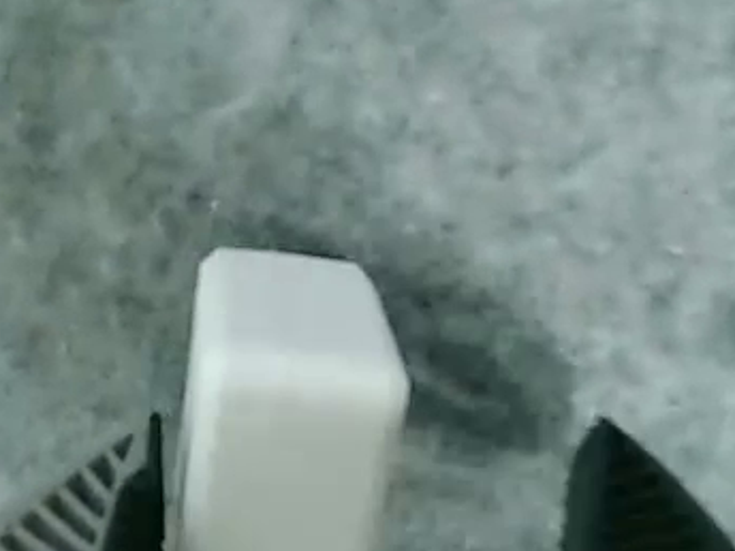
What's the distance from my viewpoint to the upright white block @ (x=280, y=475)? Somewhere near 101 mm.
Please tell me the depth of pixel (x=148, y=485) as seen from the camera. Roughly 110 mm from the viewpoint.
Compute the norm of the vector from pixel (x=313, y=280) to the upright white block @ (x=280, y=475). Straight line: 23 mm.
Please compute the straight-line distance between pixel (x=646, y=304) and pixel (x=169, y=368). 62 mm or so.
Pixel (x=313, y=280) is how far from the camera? 111 mm from the camera.
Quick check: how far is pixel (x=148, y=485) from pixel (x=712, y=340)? My estimate is 72 mm.
